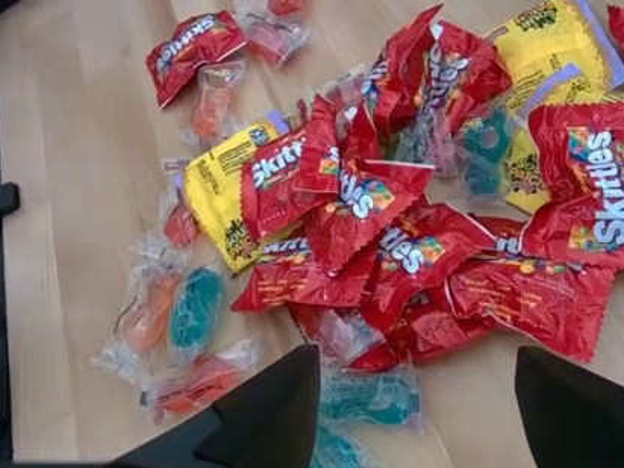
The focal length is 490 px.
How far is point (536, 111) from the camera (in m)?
0.228
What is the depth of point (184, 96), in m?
0.355
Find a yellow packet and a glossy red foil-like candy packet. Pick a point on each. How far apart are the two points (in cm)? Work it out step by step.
Yellow packet: pixel (212, 174), depth ≈ 29.2 cm
Glossy red foil-like candy packet: pixel (542, 296), depth ≈ 20.6 cm
Difference in the image plane ≈ 18.1 cm
Depth difference = 29.2 − 20.6 = 8.6 cm
Distance = √(difference in the image plane² + depth difference²) = √(18.1² + 8.6²) = 20.0 cm
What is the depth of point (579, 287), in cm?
20.7
